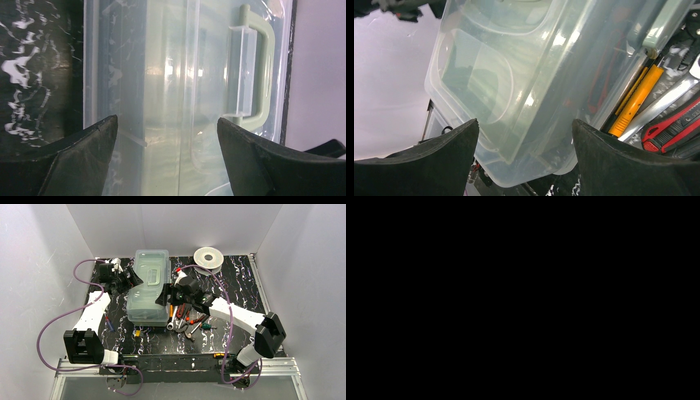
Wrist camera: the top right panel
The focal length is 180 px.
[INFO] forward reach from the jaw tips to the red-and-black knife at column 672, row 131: 3.6 centimeters
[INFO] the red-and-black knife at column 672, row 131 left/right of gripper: right
